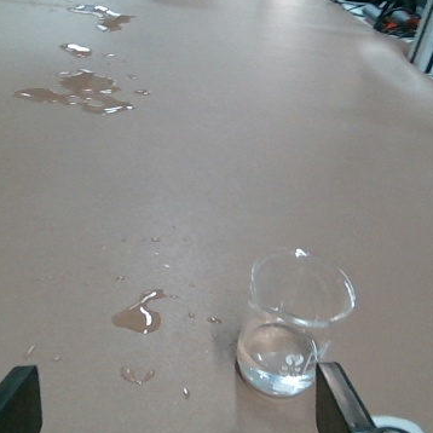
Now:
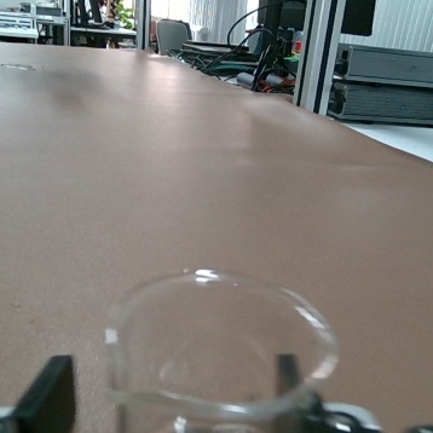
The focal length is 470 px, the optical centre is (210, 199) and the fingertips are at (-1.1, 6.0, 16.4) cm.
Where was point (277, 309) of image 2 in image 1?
[334, 279]
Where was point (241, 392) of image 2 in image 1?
[305, 314]
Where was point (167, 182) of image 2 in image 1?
[279, 137]
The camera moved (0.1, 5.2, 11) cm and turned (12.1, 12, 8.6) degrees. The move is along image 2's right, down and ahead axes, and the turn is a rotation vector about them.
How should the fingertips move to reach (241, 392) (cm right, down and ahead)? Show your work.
In image 1: (305, 314)
Lens distortion: small, but the parallax is too slight for a reliable depth
Estimated depth ≈ 16.2 cm
Right of the camera = (x − centre x) × depth ÷ focal length = (241 − 210) × 16.2 ÷ 470 = 1.1 cm
Down from the camera = (y − centre y) × depth ÷ focal length = (392 − 199) × 16.2 ÷ 470 = 6.7 cm
Offset = (right, down, depth) − fingertips = (1.1, 6.7, 16.2) − (-1.1, 6.0, 16.4) = (2.2, 0.7, -0.2) cm
Between the fingers? maybe
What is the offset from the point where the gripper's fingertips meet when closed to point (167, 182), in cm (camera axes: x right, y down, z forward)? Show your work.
In image 1: (279, 137)
Lens distortion: small
Without the rotation = (279, 137) rotated by (-12.1, -12, -8.6) degrees = (177, 235)
Shift in y = 235 − 182 = 53 px
Pixels from centre = 235 − 199 = 36 px
Depth = (focal length × move down − pixels from centre × move ahead) ÷ shift = (470 × 5.2 − 36 × 11) ÷ 53 = (2444 − 396) ÷ 53 = 2048 ÷ 53 = 38.6 cm
Right of the camera = (x − centre x) × depth ÷ focal length = (167 − 210) × 38.6 ÷ 470 = -3.5 cm
Down from the camera = (y − centre y) × depth ÷ focal length = (182 − 199) × 38.6 ÷ 470 = -1.4 cm
Offset = (right, down, depth) − fingertips = (-3.5, -1.4, 38.6) − (-1.1, 6.0, 16.4) = (-2.4, -7.4, 22.2) cm
Between the fingers? no
